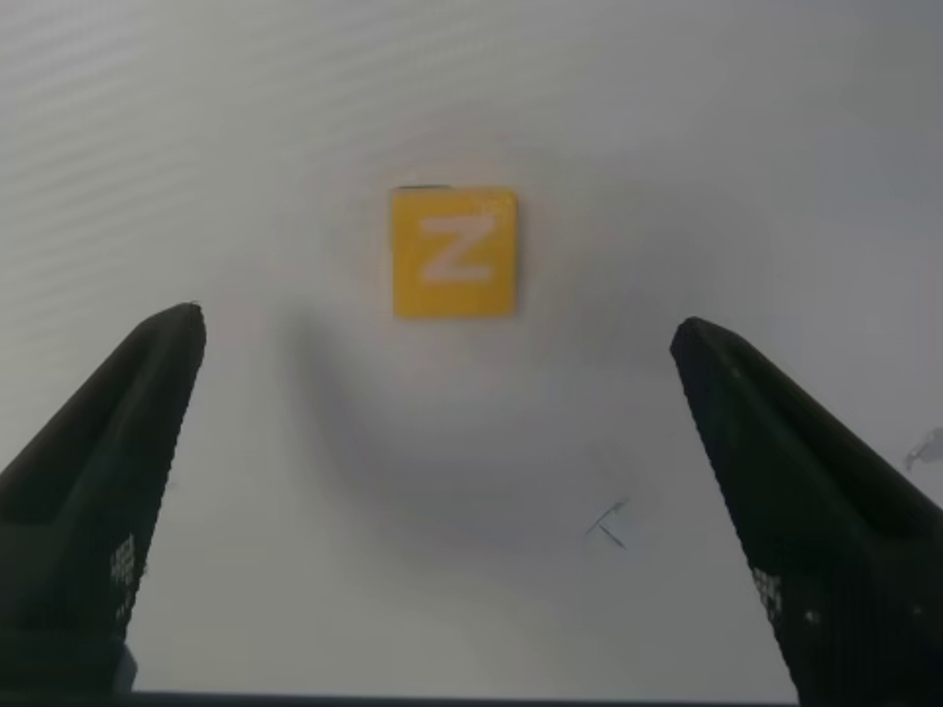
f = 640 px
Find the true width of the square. ~29 millimeters
